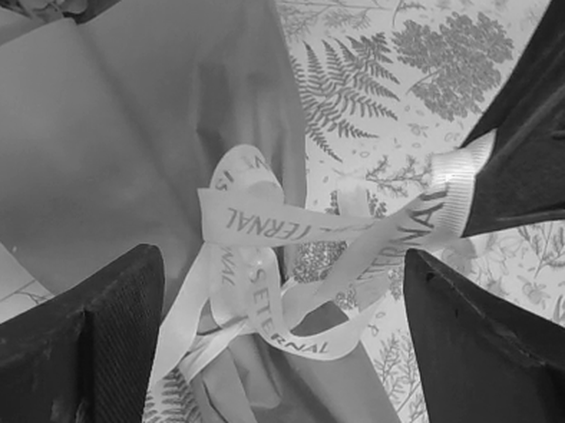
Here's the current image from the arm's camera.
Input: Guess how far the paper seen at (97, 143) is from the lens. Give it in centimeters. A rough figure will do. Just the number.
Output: 28
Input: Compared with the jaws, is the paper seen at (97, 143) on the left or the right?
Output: left
